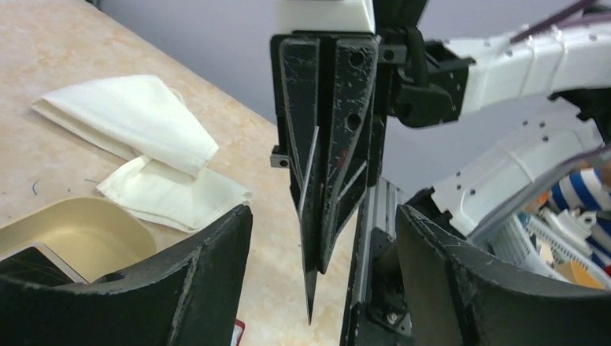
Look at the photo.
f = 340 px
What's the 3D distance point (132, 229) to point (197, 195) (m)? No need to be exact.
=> 0.11 m.
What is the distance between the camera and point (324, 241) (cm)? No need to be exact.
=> 18 cm.
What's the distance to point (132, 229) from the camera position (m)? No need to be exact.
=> 0.33 m.
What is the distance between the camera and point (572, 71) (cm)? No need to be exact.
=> 31 cm.
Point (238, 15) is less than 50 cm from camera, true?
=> No.
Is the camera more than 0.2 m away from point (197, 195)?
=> Yes.
